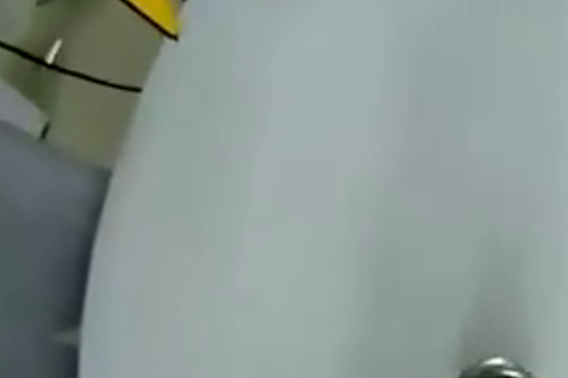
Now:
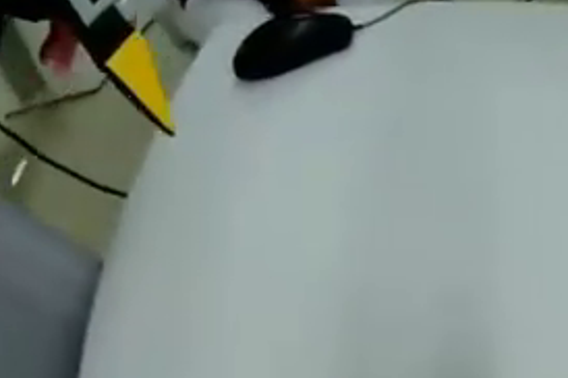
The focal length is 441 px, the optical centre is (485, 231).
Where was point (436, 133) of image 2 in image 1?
[490, 40]
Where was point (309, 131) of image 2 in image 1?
[345, 27]
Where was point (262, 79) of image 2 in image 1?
out of view
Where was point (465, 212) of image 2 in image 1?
[515, 139]
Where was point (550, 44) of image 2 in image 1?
out of view
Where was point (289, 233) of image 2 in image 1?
[313, 146]
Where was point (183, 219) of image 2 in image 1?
[199, 124]
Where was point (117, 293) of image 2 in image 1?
[127, 207]
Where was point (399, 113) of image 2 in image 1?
[449, 12]
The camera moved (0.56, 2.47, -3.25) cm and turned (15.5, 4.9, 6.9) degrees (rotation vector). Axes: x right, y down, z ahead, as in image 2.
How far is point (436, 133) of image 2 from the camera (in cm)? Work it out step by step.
In image 1: (490, 40)
Lens distortion: too large to triangulate
Depth ~ 29.7 cm
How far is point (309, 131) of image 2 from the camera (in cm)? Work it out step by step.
In image 1: (345, 27)
Lens distortion: too large to triangulate
Depth ~ 29.4 cm
